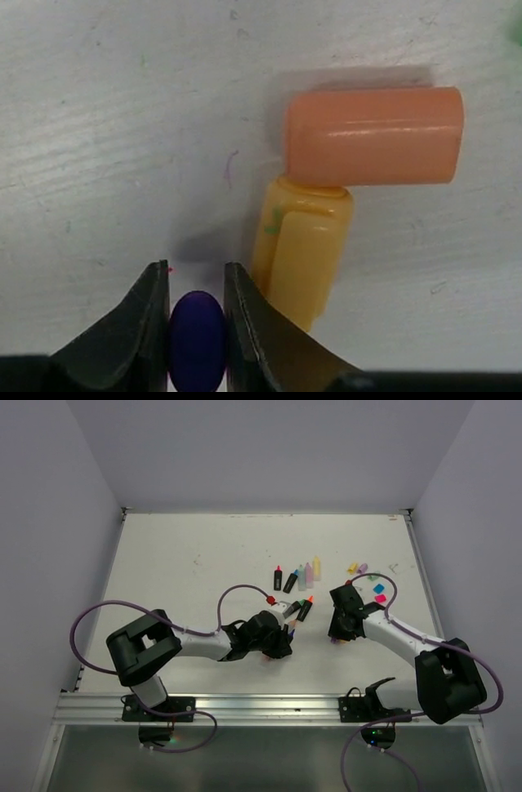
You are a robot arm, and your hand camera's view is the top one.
Compared with the jaws, is the yellow cap seen at (298, 245) on the left or the right?
a) left
b) right
Answer: b) right
Which way should I jog the tool to line it up with the peach cap seen at (374, 135), left or right?
a) right
b) left
Answer: a) right
Are the gripper fingertips closer than 50 millimeters to the dark purple pen cap seen at (196, 345)?
a) Yes
b) No
Answer: a) Yes
